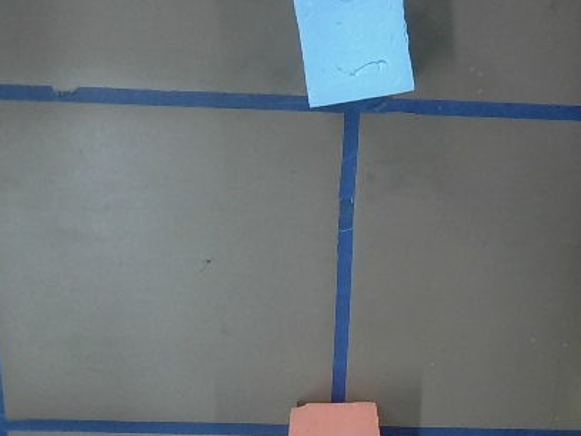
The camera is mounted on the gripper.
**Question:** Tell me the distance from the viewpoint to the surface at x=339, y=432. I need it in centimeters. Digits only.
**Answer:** 44.2

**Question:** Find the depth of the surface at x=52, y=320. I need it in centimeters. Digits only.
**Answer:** 48.0

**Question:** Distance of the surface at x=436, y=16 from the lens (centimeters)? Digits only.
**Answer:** 40.7

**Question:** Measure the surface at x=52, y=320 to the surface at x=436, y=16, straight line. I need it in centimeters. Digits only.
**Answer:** 33.2

